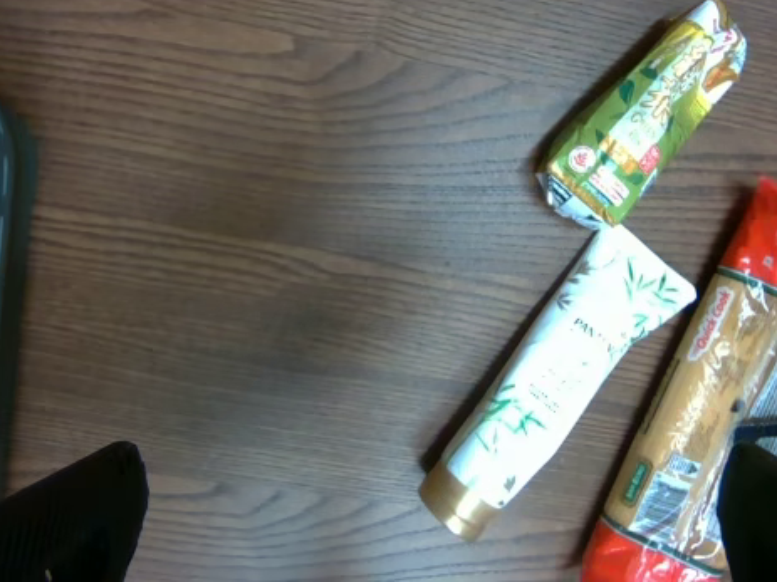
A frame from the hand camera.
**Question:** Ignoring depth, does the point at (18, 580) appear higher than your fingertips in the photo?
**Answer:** No.

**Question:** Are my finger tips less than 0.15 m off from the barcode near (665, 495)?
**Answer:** No

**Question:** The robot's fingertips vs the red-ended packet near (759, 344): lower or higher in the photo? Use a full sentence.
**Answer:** The robot's fingertips are lower in the photo.

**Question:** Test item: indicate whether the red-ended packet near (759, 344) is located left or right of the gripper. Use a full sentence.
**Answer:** The red-ended packet near (759, 344) is positioned to the gripper's right.

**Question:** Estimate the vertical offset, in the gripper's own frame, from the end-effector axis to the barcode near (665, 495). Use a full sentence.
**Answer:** In the gripper's frame, the vertical correction needed to align with the barcode near (665, 495) is 20.0 cm down.

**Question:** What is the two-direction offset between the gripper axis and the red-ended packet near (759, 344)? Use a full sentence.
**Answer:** The alignment correction needed for the red-ended packet near (759, 344) in the gripper's own frame is 21.0 cm right and 11.2 cm down.

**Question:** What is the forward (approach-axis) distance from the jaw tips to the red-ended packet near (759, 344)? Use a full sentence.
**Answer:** To be level with the red-ended packet near (759, 344), the gripper must still advance 21.6 cm.

